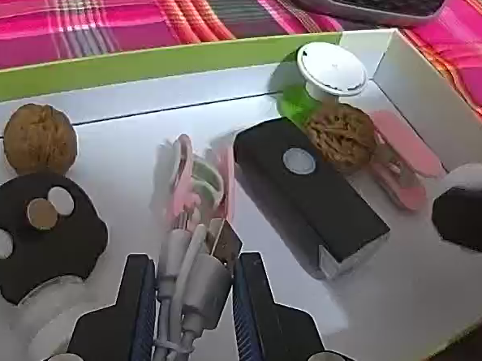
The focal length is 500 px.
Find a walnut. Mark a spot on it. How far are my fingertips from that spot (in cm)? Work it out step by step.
Where the fingertips would meet: at (190, 272), depth ~ 13.1 cm
Walnut: at (40, 139), depth ~ 17.3 cm
Forward = object depth - fingertip depth = 17.3 - 13.1 = 4.2 cm
Right of the fingertips ~ -5.4 cm
Down from the fingertips ~ -3.6 cm
Distance = sqrt(forward**2 + right**2 + down**2) = sqrt(4.2**2 + (-5.4)**2 + (-3.6)**2) = 7.7 cm
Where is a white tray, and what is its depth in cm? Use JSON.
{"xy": [428, 305], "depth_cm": 17.3}
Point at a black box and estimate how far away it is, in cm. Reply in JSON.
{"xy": [311, 212], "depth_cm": 17.0}
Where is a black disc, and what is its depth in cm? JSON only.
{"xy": [39, 238], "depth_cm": 15.1}
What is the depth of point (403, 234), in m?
0.195
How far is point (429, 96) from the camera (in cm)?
22.8
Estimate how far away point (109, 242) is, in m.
0.174
